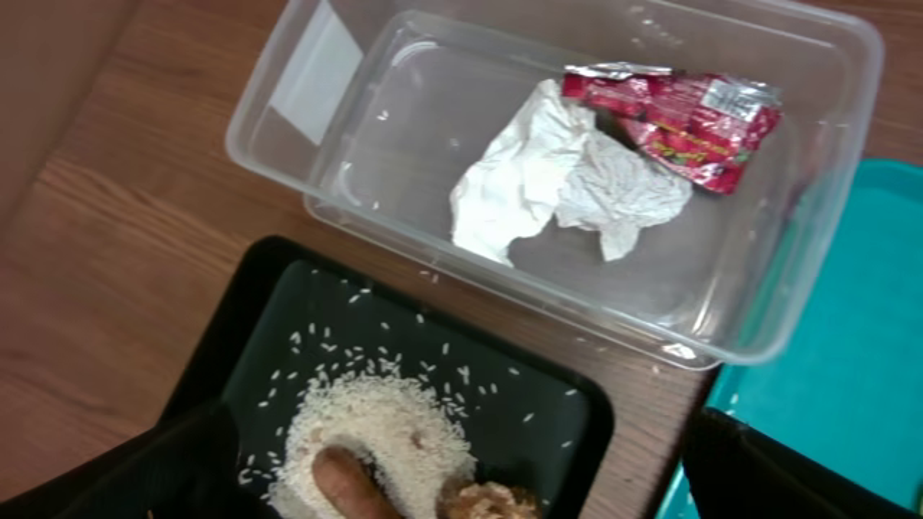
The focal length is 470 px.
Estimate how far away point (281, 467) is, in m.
0.332
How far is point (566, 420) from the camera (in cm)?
30.9
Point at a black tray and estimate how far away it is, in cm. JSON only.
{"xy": [293, 289], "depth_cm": 36.0}
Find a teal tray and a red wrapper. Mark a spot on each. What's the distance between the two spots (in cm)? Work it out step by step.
Teal tray: at (831, 398), depth ≈ 28.6 cm
Red wrapper: at (697, 120), depth ≈ 30.8 cm
Offset in the image plane ≈ 19.2 cm
Depth offset = 30.8 − 28.6 = 2.2 cm
Distance = √(offset in the image plane² + depth offset²) = √(19.2² + 2.2²) = 19.3 cm
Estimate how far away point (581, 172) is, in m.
0.312
